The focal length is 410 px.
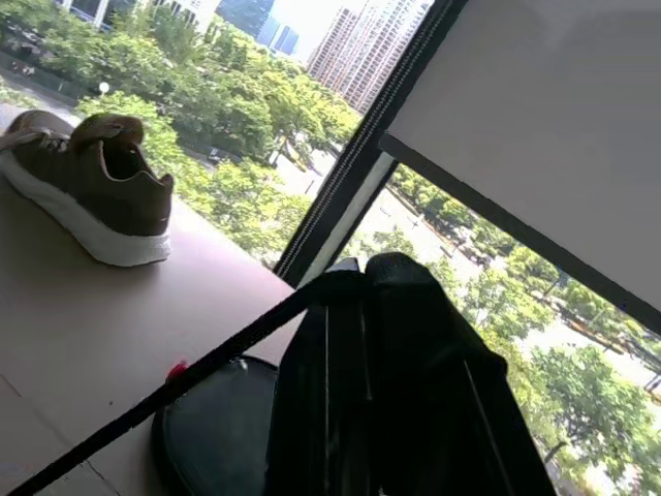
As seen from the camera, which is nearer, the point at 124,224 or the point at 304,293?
the point at 304,293

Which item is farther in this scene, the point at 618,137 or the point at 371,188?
the point at 371,188

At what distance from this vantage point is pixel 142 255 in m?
0.422

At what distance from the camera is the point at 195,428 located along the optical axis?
0.993ft

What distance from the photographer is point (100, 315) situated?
374 mm

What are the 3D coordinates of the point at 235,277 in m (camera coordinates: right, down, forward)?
(-0.126, 0.043, 0.567)

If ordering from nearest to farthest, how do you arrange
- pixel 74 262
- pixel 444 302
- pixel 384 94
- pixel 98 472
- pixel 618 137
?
pixel 444 302 < pixel 98 472 < pixel 74 262 < pixel 618 137 < pixel 384 94

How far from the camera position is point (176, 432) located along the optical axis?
29.2 centimetres

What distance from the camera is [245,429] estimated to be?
1.073 feet

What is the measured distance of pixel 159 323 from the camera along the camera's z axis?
40.6 cm

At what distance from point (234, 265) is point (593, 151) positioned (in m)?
0.526

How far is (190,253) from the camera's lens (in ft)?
1.812

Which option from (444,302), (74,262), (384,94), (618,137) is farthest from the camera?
(384,94)

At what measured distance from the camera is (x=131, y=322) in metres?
0.386

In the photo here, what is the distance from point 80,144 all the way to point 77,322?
7.44 inches

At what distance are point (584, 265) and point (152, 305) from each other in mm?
563

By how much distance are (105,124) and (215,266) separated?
0.724 ft

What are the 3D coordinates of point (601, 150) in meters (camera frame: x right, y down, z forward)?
(0.374, -0.131, 0.553)

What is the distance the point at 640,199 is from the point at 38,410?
2.236 feet

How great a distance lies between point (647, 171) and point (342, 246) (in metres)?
0.517

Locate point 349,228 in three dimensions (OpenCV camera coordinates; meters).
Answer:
(0.047, -0.037, 0.849)

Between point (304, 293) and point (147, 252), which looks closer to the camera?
point (304, 293)

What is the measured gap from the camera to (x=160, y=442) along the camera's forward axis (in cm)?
28.4
